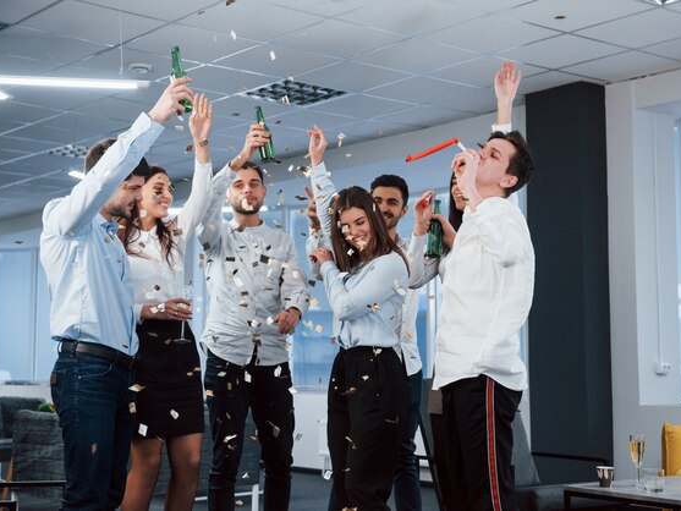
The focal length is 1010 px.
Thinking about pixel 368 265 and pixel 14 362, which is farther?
pixel 14 362

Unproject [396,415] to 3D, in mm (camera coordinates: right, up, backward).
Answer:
(195, -553, -3507)

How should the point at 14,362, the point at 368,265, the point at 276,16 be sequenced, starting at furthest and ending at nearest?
the point at 14,362 → the point at 276,16 → the point at 368,265

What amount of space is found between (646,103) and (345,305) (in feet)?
15.4

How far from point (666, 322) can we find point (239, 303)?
458 cm

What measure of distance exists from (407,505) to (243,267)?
48.7 inches

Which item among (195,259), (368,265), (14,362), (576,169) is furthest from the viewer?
(14,362)

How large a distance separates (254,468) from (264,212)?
20.3ft

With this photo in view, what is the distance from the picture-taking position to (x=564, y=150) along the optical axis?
773 cm

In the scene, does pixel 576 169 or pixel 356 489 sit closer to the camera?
pixel 356 489

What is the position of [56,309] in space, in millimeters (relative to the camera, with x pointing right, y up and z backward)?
(-853, -164, -3055)

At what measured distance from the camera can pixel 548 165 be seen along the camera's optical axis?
783 centimetres

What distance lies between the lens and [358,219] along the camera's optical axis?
377 cm

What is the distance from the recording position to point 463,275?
303cm

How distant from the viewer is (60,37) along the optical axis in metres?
6.61

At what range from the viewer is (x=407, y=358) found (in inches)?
170

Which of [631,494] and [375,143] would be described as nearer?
[631,494]

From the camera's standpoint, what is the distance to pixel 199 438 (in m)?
3.59

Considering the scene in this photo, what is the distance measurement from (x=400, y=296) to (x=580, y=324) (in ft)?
13.4

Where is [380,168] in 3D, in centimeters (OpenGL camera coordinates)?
(39, 85, -985)

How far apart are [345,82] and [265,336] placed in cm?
405

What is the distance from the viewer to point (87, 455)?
2.92 metres

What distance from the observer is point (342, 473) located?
3.68m
